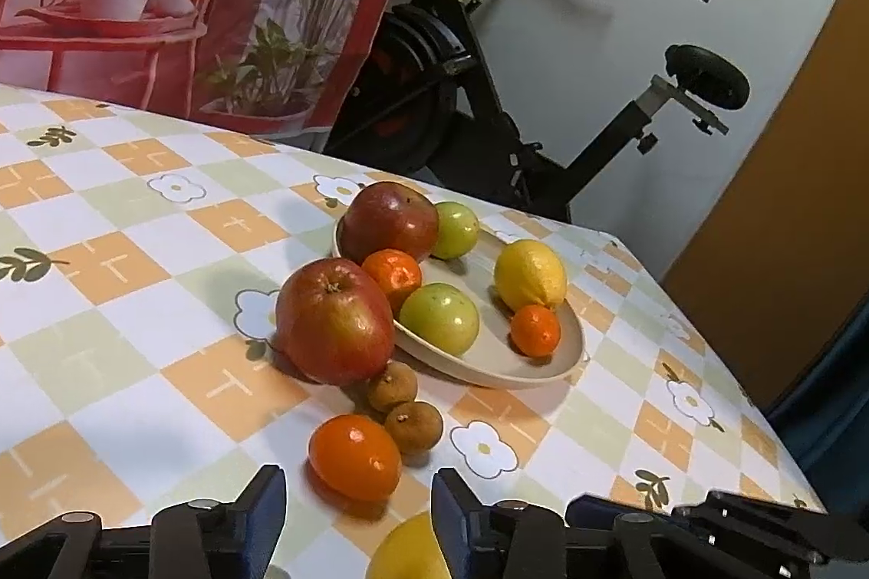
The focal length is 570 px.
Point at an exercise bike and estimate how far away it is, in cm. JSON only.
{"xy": [399, 121], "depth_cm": 140.1}
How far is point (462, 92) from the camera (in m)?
1.324
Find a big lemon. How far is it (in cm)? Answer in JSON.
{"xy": [531, 274], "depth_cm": 39.7}
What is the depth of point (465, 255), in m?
0.465
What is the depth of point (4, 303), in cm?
25.8
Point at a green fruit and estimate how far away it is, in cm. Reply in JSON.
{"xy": [437, 312], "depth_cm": 32.3}
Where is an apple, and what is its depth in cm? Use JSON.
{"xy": [335, 319], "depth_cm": 26.7}
